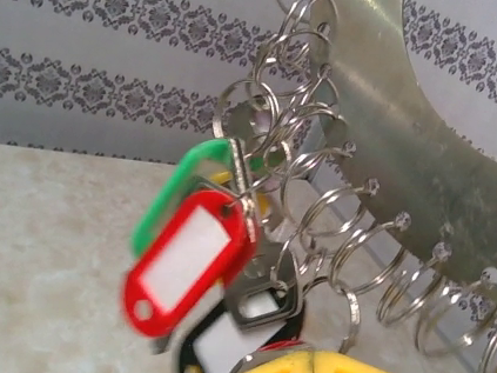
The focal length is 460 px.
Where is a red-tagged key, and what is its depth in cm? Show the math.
Location: (203, 247)
Endpoints: (138, 331), (236, 204)
Apparent size = sqrt((236 - 138)^2 + (331 - 204)^2) = 160 px
Actual size: about 4.5 cm
Depth = focal length * actual size / apparent size = 460 * 4.5 / 160 = 12.9 cm
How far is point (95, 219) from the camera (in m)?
0.551
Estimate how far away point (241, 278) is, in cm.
12.5
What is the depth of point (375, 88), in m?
0.117
